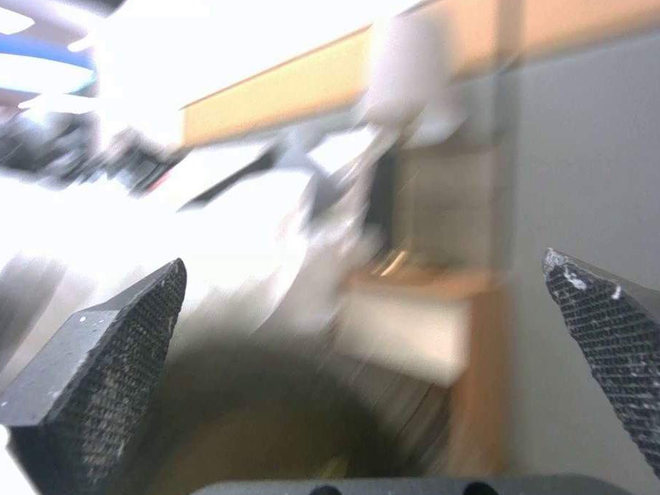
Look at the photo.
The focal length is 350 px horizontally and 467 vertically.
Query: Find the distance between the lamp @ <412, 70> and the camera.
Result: 88.7 cm
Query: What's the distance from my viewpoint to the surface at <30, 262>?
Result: 47.8 cm
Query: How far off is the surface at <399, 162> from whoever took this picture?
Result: 113.8 cm
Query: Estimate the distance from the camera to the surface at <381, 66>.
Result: 89.3 cm
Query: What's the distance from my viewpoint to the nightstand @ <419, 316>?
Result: 82.0 cm
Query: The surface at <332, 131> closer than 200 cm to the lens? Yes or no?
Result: yes
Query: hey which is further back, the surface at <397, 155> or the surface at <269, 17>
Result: the surface at <269, 17>
